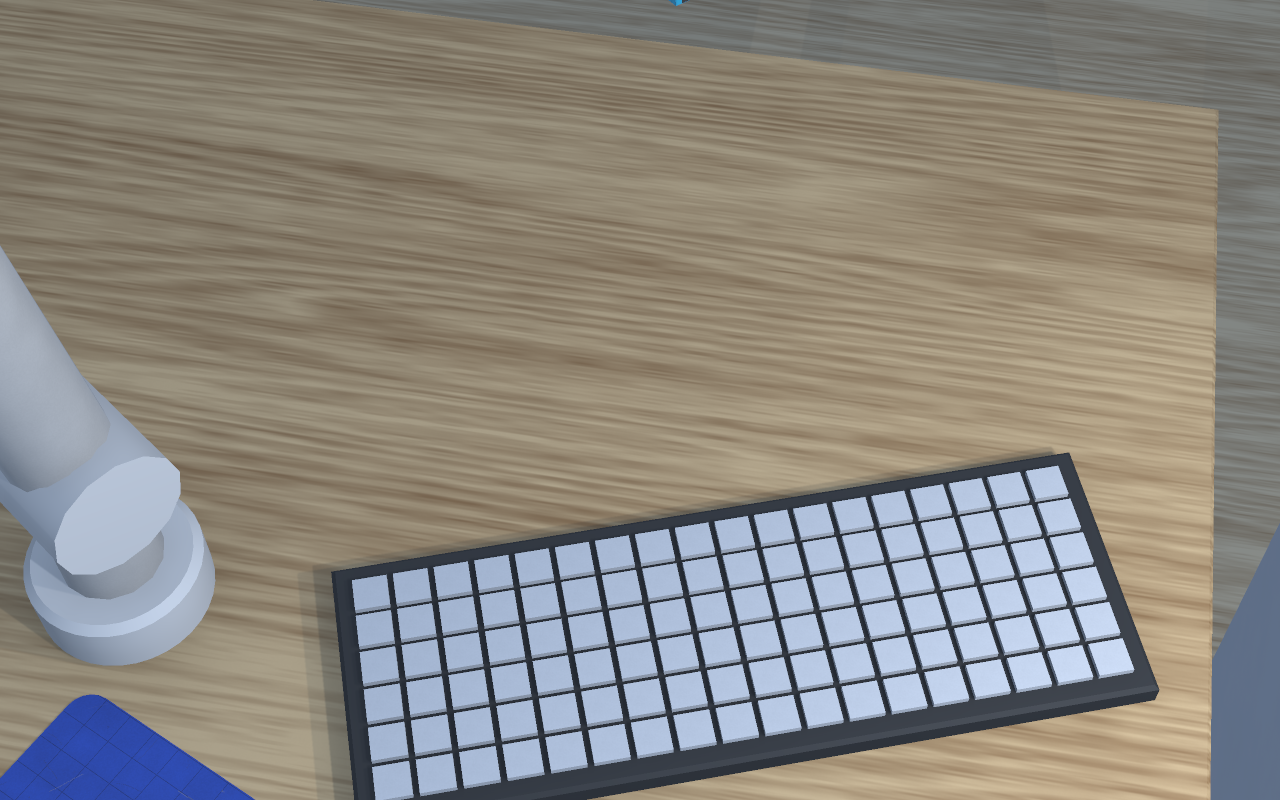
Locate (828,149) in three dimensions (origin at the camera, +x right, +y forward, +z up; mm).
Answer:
(105, 1056, 139)

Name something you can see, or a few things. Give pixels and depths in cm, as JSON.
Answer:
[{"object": "keyboard", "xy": [734, 639], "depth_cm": 85.9}]

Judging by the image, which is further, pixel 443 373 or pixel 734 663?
pixel 443 373

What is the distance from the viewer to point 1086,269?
1.004 meters

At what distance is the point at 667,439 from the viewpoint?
944 mm

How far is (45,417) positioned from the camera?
74.2 cm

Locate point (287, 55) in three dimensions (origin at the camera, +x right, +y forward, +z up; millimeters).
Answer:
(-205, 1105, 200)

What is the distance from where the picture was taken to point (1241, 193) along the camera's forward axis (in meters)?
2.089

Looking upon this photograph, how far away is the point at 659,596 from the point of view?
872 mm

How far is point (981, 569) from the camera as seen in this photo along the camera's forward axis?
879 mm

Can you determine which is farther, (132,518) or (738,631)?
(738,631)

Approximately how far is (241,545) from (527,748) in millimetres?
183

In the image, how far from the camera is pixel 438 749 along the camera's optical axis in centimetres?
82.9

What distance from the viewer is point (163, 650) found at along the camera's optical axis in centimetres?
87.2

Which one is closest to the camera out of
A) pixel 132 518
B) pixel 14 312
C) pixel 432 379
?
pixel 14 312

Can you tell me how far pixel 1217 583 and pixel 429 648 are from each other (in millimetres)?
1144

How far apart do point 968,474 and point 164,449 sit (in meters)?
0.395

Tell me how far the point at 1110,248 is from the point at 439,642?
41.8cm
